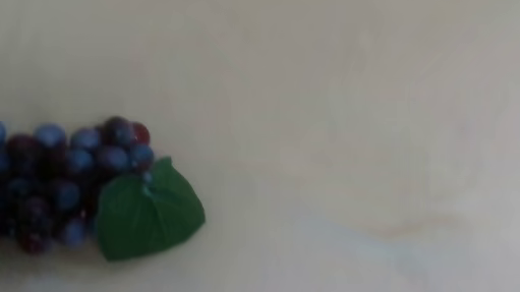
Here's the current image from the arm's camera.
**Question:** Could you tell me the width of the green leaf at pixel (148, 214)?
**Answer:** My estimate is 6.4 centimeters.

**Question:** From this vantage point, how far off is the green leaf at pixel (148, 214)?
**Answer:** Its depth is about 36.2 centimeters.

